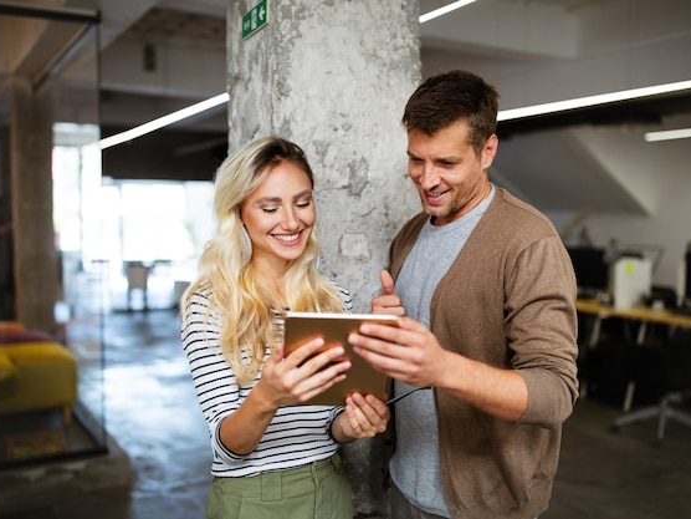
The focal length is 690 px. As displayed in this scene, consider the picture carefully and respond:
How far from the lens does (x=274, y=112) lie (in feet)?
6.91

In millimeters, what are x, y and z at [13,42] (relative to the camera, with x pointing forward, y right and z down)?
(5757, -2777, -1807)

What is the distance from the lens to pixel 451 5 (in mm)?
4836

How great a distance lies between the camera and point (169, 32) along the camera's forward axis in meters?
8.59

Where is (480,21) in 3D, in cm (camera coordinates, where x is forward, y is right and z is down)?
(677, 134, -235)

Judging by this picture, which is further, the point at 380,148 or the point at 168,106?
the point at 168,106

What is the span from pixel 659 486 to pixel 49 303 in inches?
229

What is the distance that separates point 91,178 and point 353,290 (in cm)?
433

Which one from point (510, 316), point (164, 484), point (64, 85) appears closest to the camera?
point (510, 316)

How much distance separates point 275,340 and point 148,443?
4.49 m

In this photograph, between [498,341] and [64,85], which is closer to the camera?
[498,341]

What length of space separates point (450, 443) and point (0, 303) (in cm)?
586

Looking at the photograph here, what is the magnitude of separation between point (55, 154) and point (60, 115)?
0.38 meters

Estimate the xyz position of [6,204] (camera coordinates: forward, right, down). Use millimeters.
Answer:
(6457, -3173, -512)

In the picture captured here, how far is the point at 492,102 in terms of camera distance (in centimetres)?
164

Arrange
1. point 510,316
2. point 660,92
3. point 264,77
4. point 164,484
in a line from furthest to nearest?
1. point 660,92
2. point 164,484
3. point 264,77
4. point 510,316

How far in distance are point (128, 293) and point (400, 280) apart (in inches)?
506

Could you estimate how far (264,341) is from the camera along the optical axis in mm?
1651

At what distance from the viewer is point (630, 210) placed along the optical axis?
11.5 m

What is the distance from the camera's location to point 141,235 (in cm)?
1444

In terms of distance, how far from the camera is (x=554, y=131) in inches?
419

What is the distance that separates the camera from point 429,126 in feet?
5.27

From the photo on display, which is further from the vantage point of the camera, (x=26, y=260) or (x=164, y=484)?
(x=26, y=260)
